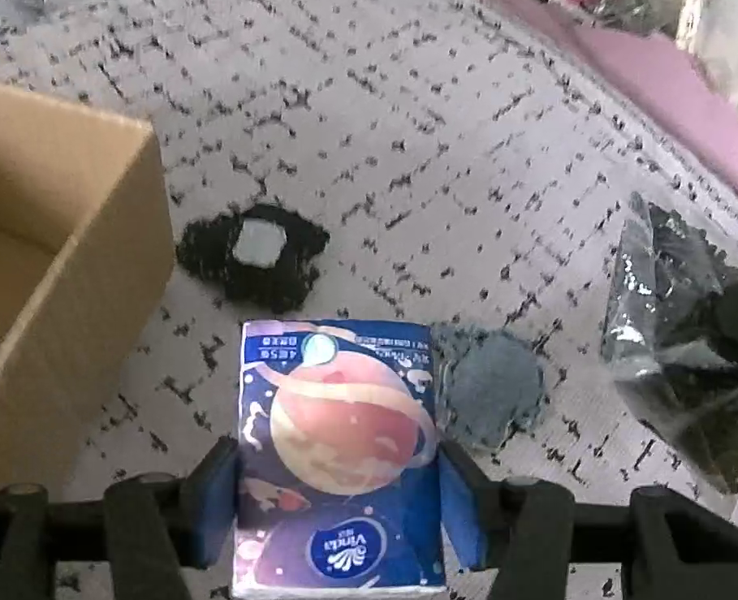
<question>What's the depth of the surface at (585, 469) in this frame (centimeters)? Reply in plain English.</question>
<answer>The estimated depth of the surface at (585, 469) from the camera is 26.8 cm.</answer>
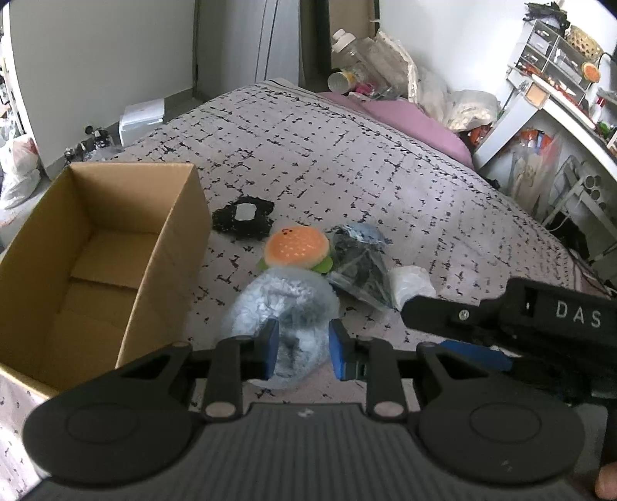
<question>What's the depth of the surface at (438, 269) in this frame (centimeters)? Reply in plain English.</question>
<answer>The estimated depth of the surface at (438, 269) from the camera is 30.3 cm.</answer>
